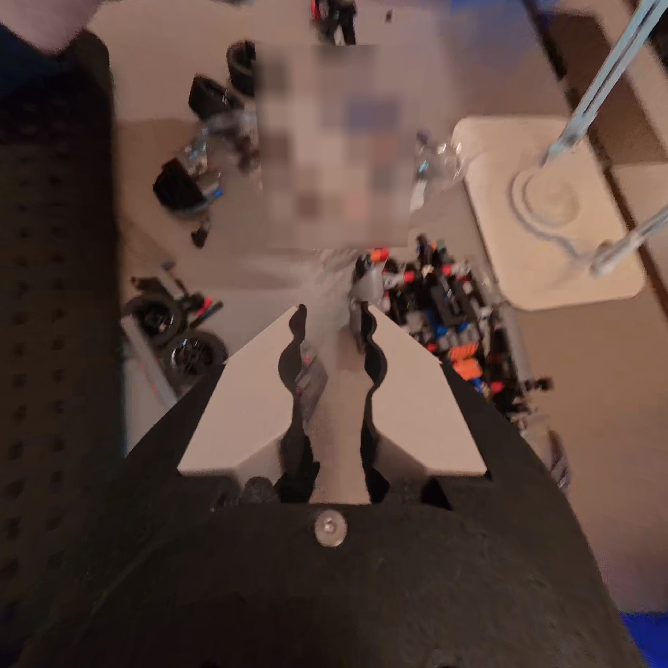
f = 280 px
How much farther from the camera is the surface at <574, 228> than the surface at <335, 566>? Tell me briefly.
Around 9.8 inches deeper.

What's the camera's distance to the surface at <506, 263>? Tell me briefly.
10.8 inches from the camera.

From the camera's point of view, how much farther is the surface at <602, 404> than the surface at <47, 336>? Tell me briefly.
2.6 inches.

